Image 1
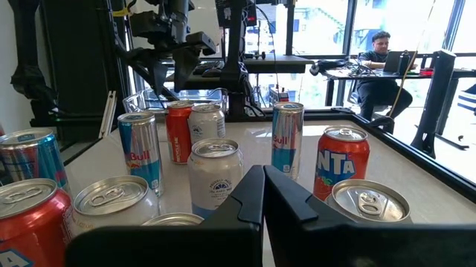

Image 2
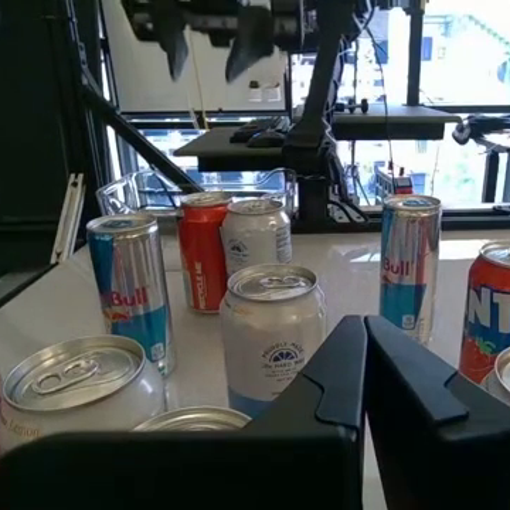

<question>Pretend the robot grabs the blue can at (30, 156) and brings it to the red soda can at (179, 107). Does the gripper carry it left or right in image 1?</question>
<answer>right</answer>
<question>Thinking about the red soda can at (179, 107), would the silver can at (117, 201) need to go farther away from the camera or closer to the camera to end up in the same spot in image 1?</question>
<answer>farther</answer>
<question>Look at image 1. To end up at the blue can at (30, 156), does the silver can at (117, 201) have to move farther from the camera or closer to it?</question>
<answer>farther</answer>
